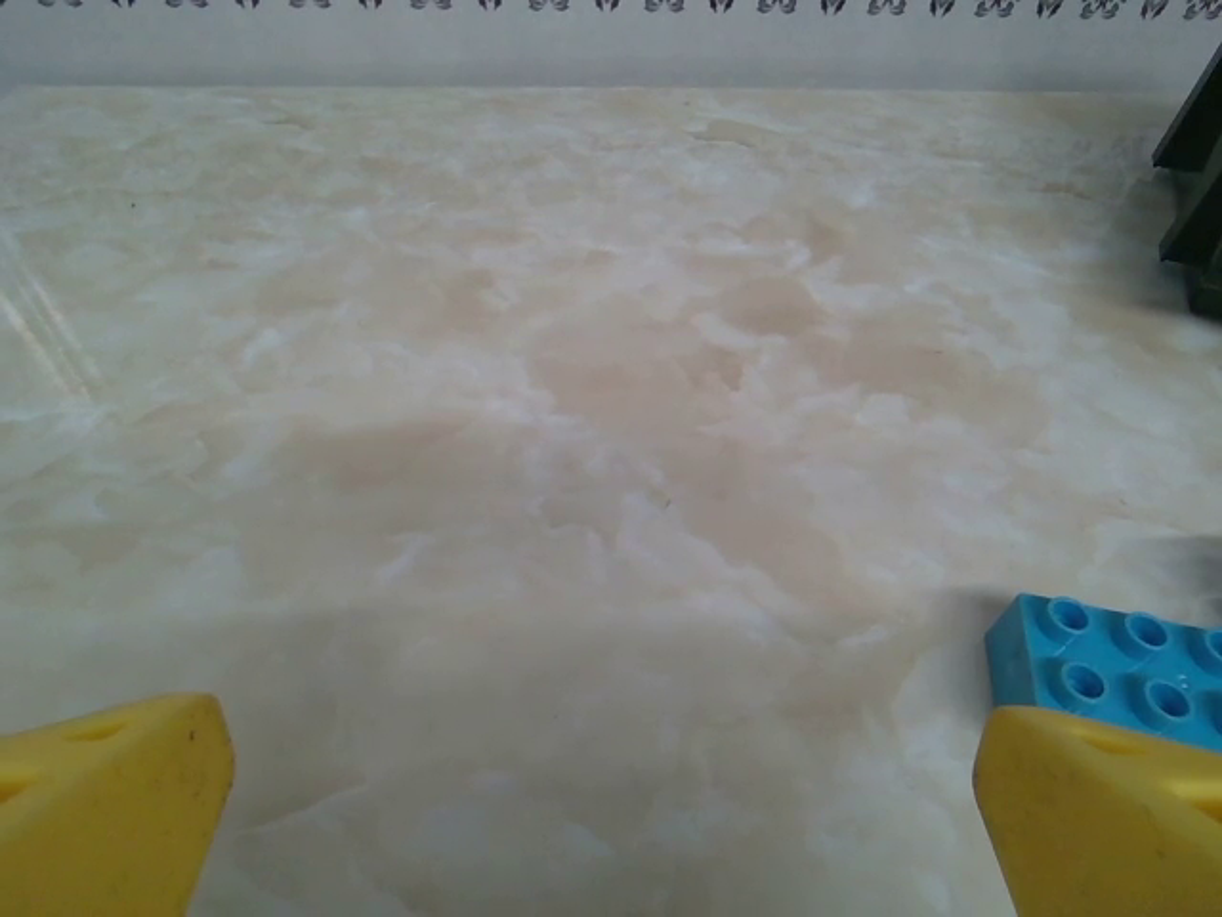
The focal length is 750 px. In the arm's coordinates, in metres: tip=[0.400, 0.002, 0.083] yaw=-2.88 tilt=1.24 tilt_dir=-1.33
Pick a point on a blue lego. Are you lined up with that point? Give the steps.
Blue lego: pixel (1142, 673)
Spot straight below the gripper: (583, 899)
Offset right in the image ≈ 0.117 m
Offset up in the image ≈ 0.039 m
Image right, in the arm's axes = (cos(yaw), sin(yaw)) = (cos(-2.88), sin(-2.88)) = (-0.966, -0.259)
Image up, in the arm's axes = (-sin(yaw), cos(yaw)) = (0.259, -0.966)
Move = offset right × image right + offset up × image up = 0.117 × (-0.966, -0.259) + 0.039 × (0.259, -0.966) = (-0.103, -0.068) m
New position = tip + move = (0.400, 0.002) + (-0.103, -0.068) = (0.297, -0.066) m
Distance to move = √((-0.103)² + (-0.068)²) = 0.123 m
Lined up (within 0.02 m)? 0.123 ≥ 0.02, so no
